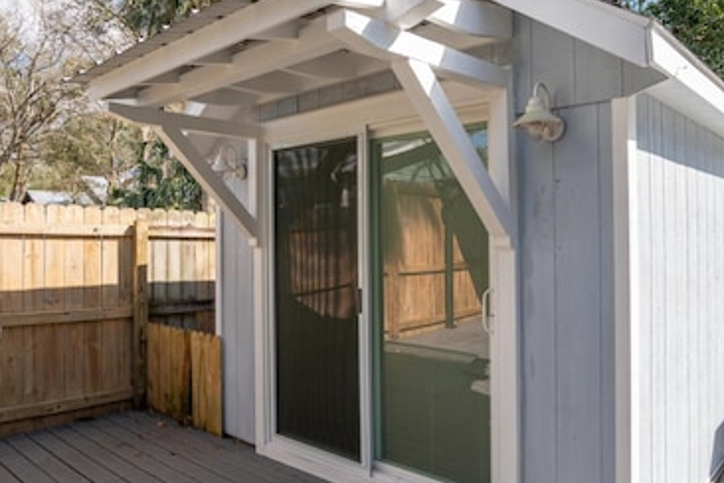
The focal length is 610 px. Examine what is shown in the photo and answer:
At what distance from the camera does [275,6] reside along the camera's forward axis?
7.55 ft

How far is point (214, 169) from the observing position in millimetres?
4487

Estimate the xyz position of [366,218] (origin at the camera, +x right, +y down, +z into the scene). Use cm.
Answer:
(4, -13, 350)

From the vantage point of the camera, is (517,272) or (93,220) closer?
(517,272)

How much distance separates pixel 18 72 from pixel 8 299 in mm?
13477

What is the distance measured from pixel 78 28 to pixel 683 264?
16.2 m

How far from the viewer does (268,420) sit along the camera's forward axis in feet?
14.0

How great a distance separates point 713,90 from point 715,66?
30.1ft

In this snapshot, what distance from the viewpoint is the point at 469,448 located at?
311 cm

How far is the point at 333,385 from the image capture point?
3.80 m

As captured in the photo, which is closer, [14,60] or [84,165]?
[14,60]

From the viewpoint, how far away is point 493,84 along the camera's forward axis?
109 inches

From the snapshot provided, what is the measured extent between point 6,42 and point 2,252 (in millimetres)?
13285

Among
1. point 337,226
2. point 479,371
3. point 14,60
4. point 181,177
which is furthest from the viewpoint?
point 14,60

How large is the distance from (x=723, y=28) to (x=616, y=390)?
10.1m

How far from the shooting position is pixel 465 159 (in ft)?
8.42

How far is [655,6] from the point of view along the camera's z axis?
420 inches

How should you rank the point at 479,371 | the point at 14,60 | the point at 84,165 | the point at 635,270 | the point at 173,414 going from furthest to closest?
the point at 84,165 > the point at 14,60 > the point at 173,414 > the point at 479,371 > the point at 635,270

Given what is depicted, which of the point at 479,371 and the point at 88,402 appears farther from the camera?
the point at 88,402

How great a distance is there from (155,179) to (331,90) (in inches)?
372

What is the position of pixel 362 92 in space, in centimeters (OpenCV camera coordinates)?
(1, -86, 347)

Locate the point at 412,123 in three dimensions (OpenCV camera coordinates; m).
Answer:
(0.28, -0.64, 3.27)

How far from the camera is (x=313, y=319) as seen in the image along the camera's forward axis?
3935mm
